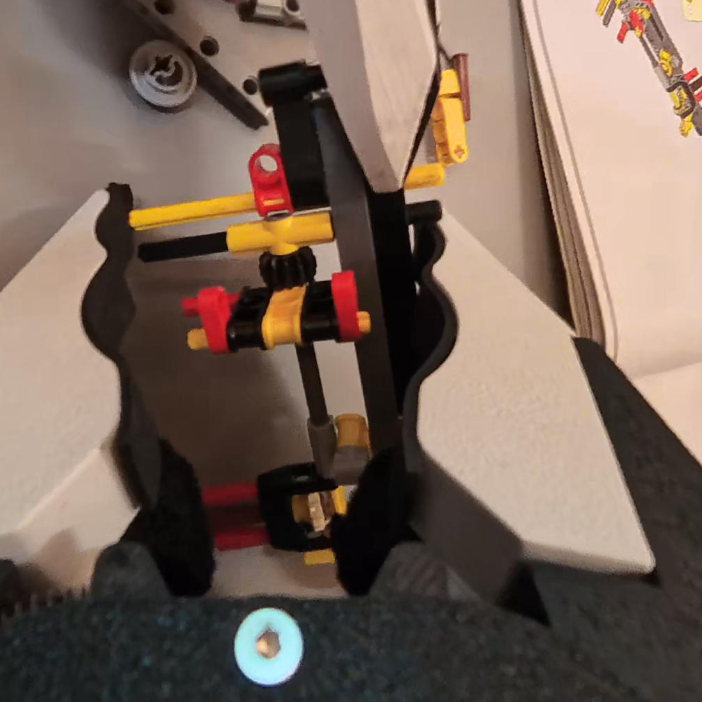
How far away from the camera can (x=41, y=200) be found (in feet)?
0.439

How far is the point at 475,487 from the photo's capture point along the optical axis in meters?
0.073

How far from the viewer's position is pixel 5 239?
131 mm

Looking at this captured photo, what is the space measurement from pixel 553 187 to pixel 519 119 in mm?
29

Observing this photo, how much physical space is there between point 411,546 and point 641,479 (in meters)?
0.030

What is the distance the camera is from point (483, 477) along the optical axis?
0.243 ft

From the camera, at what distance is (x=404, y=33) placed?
8.7cm

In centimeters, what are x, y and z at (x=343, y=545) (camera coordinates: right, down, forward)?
(-0.3, 4.0, 12.9)

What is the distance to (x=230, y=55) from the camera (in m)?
0.147

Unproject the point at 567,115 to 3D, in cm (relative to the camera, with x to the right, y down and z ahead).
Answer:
(8.1, -9.1, 21.4)

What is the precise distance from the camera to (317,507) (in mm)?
145

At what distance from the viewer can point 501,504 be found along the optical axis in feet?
0.235

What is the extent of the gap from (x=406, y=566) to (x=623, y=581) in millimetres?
22

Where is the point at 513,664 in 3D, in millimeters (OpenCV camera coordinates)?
(13, 26, 56)

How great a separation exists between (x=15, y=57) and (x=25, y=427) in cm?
11.0

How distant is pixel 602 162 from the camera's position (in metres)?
0.223

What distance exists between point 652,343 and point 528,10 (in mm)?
135
